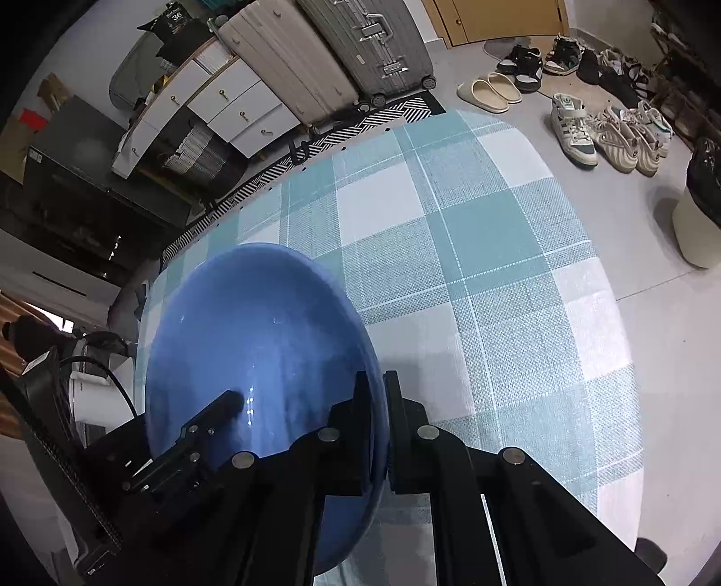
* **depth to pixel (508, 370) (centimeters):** 16
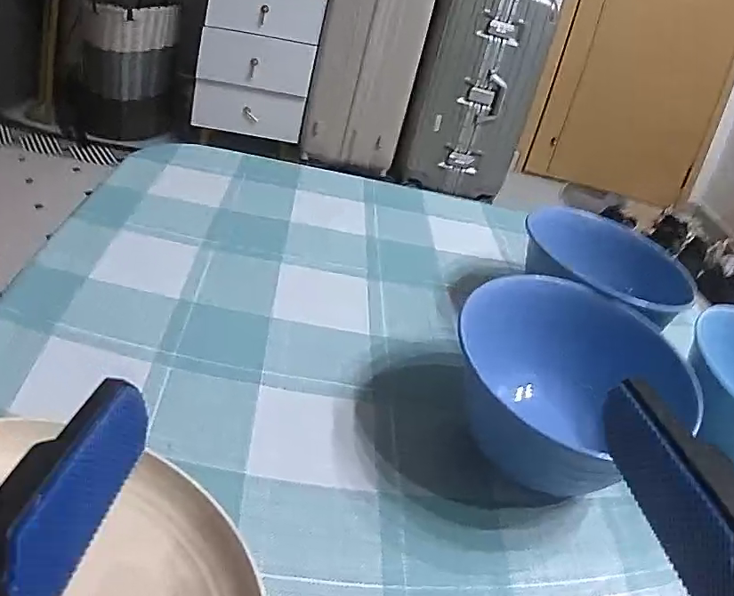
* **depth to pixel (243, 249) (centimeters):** 47
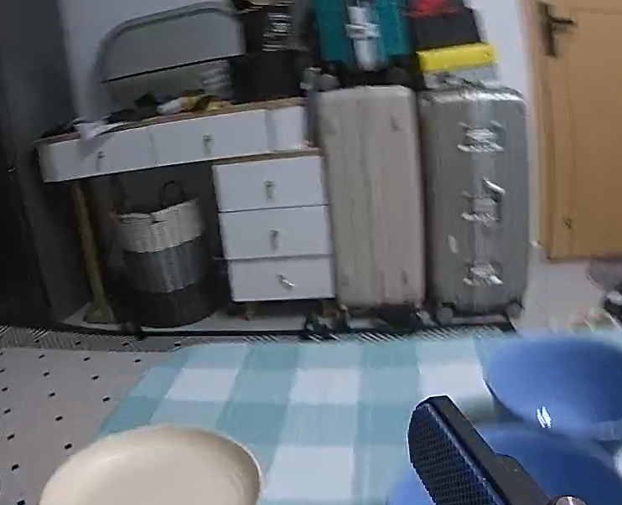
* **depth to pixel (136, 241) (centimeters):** 169
